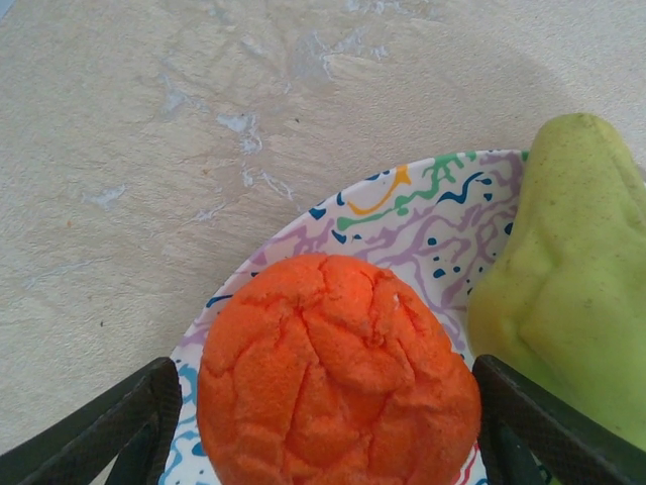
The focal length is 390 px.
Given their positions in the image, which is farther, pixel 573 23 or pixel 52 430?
pixel 573 23

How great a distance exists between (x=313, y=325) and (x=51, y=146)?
0.352 feet

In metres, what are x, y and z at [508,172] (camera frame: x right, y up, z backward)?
(0.063, 0.023, -0.131)

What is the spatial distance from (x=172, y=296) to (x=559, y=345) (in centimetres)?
10.6

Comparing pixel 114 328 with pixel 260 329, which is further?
pixel 114 328

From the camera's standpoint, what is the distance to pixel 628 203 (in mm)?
94

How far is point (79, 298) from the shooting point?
0.120 m

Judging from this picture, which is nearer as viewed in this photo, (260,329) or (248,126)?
(260,329)

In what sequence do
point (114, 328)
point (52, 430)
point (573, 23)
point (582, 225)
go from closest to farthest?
point (52, 430), point (582, 225), point (114, 328), point (573, 23)

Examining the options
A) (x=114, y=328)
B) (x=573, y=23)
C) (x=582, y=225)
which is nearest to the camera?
(x=582, y=225)

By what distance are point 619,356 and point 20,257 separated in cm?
15.7

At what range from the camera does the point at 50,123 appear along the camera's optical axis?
0.407 ft

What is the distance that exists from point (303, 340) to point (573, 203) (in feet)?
0.251

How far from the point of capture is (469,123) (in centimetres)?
14.4

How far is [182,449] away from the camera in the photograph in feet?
0.370

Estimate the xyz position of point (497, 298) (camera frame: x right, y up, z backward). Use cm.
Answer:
(4.5, -1.5, -9.8)

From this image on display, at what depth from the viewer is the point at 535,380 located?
0.087 meters

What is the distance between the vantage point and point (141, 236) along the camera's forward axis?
12.5 centimetres

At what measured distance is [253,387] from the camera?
71mm

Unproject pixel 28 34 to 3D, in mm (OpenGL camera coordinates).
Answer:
(-93, 66, -125)

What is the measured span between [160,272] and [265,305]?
61mm

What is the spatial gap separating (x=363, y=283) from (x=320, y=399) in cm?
2.3

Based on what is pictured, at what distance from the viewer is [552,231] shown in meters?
0.096
